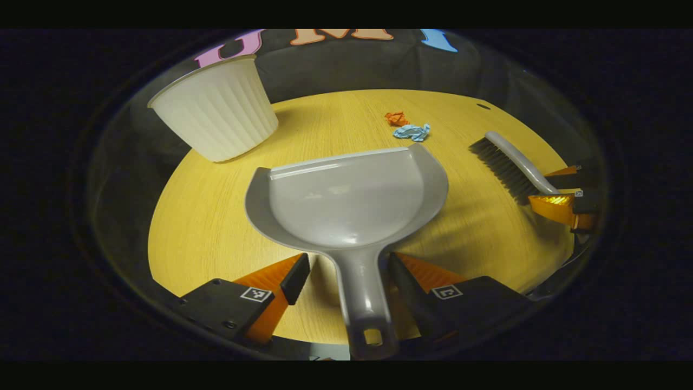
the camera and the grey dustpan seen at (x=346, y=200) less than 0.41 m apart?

yes

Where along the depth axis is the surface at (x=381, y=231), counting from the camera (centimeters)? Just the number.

14.9

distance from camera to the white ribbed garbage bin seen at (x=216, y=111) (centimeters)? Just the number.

17.0

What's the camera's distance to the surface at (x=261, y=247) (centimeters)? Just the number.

15.6

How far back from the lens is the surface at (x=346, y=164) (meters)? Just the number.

0.196

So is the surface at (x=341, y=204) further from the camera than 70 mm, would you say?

yes

